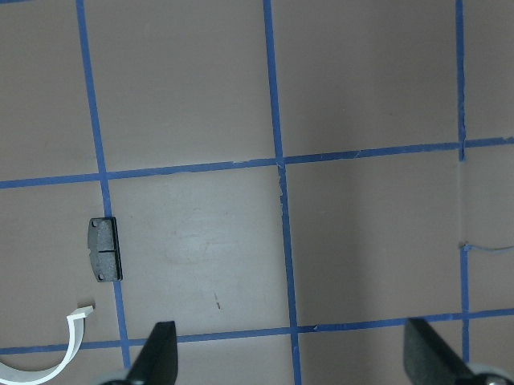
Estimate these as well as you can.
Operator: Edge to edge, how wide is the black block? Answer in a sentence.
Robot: To fit around the black block, the fingers should spread 4.1cm.
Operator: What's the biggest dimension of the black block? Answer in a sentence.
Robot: A ruler laid along the black block would read about 9.0cm.
